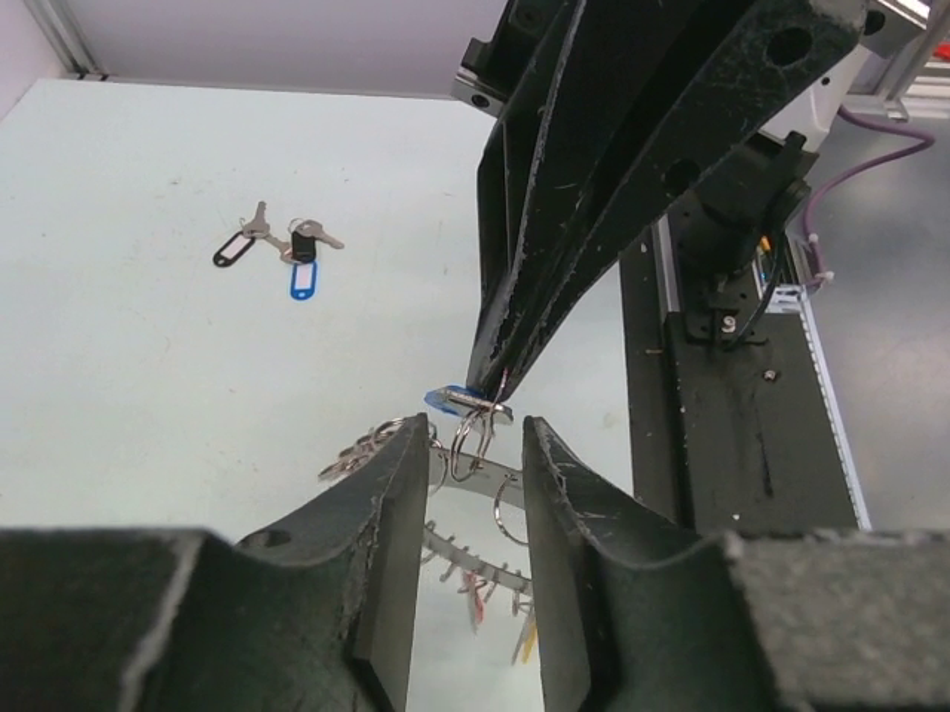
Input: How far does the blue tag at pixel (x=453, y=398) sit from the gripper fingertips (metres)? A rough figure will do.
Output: Around 0.03 metres, I'd say.
